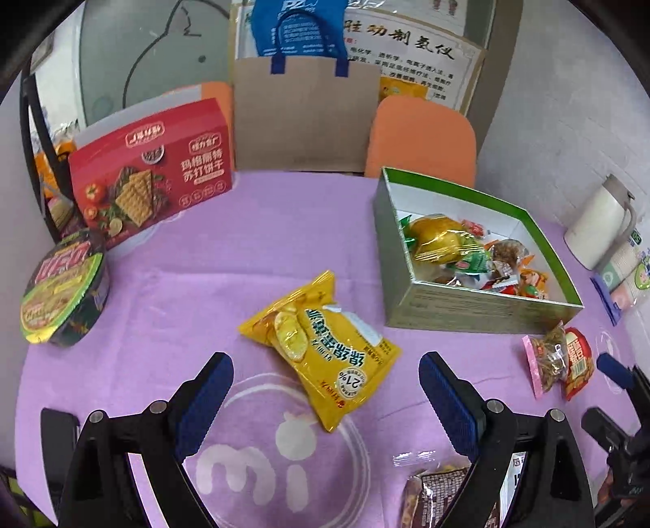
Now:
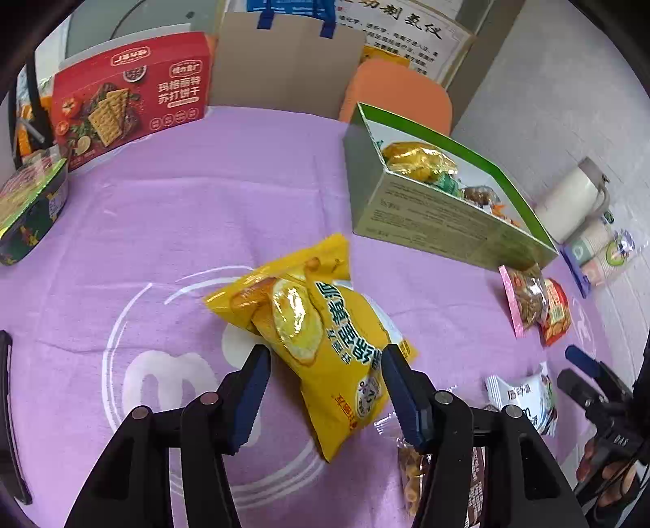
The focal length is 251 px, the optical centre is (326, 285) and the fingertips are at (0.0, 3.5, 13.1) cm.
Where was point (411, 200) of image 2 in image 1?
[438, 300]
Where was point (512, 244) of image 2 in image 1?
[537, 312]
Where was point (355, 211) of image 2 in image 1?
[387, 303]
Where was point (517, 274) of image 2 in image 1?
[540, 342]
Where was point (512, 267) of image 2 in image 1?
[537, 332]
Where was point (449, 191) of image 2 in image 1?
[477, 267]
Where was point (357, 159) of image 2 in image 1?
[386, 244]
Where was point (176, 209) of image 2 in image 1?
[220, 311]
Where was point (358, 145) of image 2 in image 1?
[386, 226]
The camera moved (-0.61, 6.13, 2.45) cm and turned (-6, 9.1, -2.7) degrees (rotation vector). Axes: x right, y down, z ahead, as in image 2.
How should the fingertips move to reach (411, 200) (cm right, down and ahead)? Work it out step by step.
Same point in image 1: (438, 300)
Lens distortion: too large to triangulate
Depth by eye ~ 18.2 cm
Right of the camera ~ 6.7 cm
Down from the camera ~ -6.7 cm
From the fingertips = (right, down, depth) - fingertips = (6.7, -6.7, 18.2) - (0.0, 3.5, 13.1) = (6.7, -10.2, 5.1) cm
Would the fingertips close on that exact spot? no
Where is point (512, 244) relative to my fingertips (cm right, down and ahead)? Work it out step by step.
Same point in image 1: (537, 312)
Lens distortion: too large to triangulate
Depth by eye ~ 21.4 cm
Right of the camera ~ 20.2 cm
Down from the camera ~ -4.5 cm
From the fingertips = (right, down, depth) - fingertips = (20.2, -4.5, 21.4) - (0.0, 3.5, 13.1) = (20.2, -8.0, 8.3) cm
Would the fingertips close on that exact spot? no
